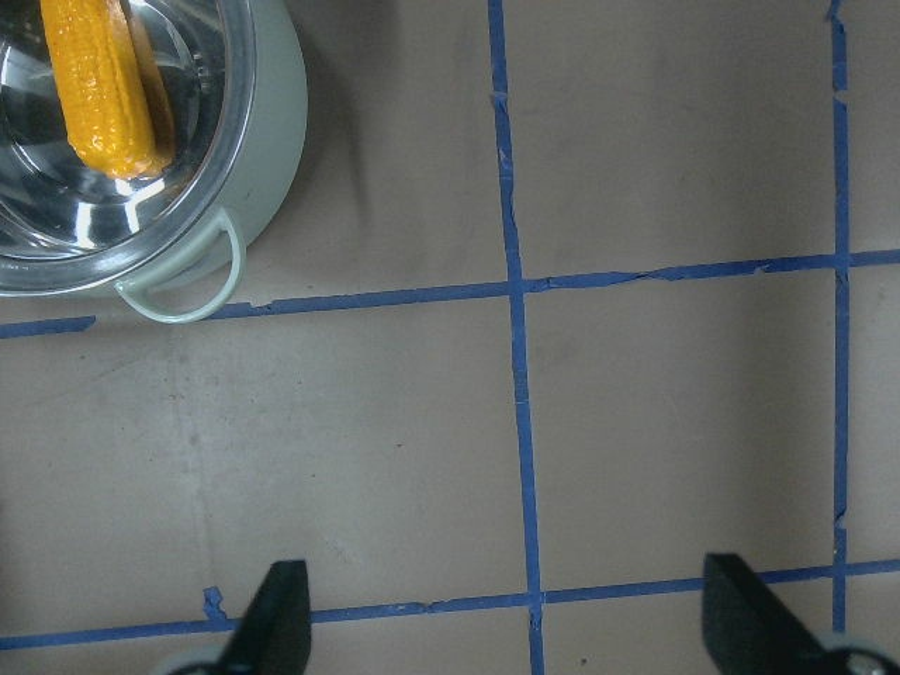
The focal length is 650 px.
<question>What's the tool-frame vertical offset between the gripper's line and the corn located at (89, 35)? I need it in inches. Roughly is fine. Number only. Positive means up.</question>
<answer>+8</answer>
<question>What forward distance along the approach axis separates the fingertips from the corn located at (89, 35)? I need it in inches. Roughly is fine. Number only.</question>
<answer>9</answer>
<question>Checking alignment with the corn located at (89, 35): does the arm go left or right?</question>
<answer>left</answer>
